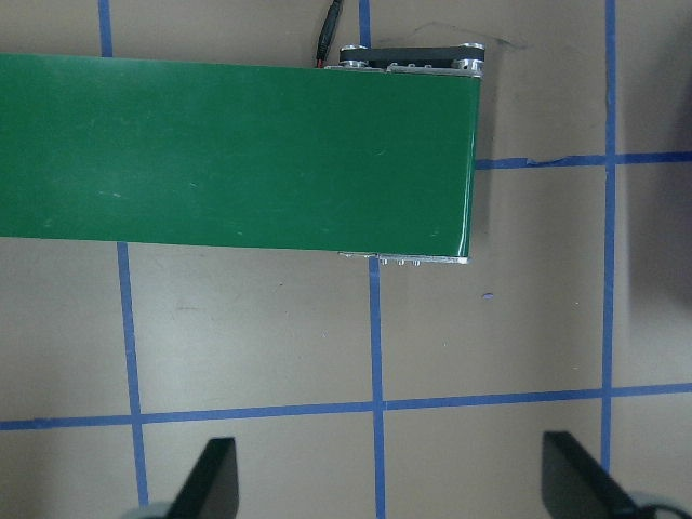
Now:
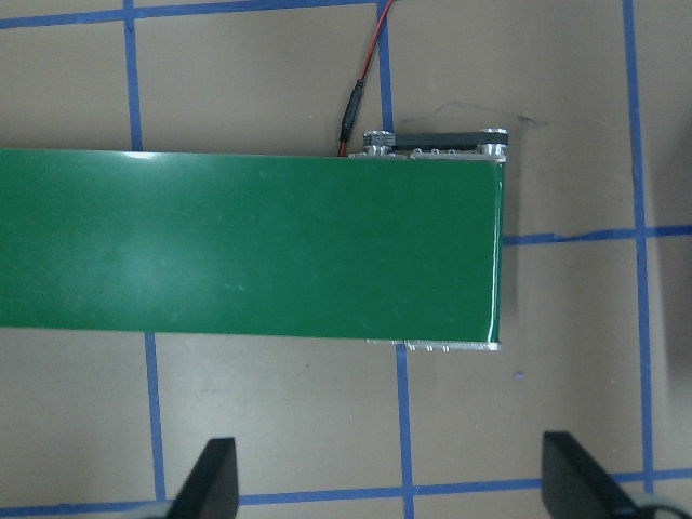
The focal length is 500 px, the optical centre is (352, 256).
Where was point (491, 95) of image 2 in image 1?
[470, 16]
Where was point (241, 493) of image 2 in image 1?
[215, 409]
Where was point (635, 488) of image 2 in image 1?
[593, 404]
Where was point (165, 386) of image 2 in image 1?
[140, 303]
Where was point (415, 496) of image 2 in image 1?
[385, 411]
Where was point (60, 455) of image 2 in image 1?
[33, 371]
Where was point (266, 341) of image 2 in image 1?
[241, 259]
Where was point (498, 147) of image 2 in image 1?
[475, 63]
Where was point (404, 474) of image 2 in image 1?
[375, 389]
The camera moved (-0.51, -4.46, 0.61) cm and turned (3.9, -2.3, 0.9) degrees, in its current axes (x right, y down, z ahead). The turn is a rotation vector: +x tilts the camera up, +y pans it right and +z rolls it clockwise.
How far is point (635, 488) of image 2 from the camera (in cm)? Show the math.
Same point in image 1: (593, 404)
Lens distortion: small
Corrected for the turn = (593, 404) rotated by (-3.9, 2.3, -0.9) degrees = (627, 441)
Parallax in y = 441 - 488 = -47 px
Pixels from centre = 441 - 256 = 185 px
Depth = (focal length · move down - pixels from centre · move ahead) / parallax = (500 · (-4.46) - 185 · 0.61) / (-47) = (-2230 - 112.85) / (-47) = -2342.85 / (-47) = 49.8 cm
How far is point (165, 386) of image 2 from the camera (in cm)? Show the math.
Same point in image 1: (140, 303)
Lens distortion: small
Corrected for the turn = (140, 303) rotated by (-3.9, 2.3, -0.9) degrees = (163, 340)
Parallax in y = 340 - 386 = -46 px
Pixels from centre = 340 - 256 = 84 px
Depth = (focal length · move down - pixels from centre · move ahead) / parallax = (500 · (-4.46) - 84 · 0.61) / (-46) = (-2230 - 51.24) / (-46) = -2281.24 / (-46) = 49.6 cm
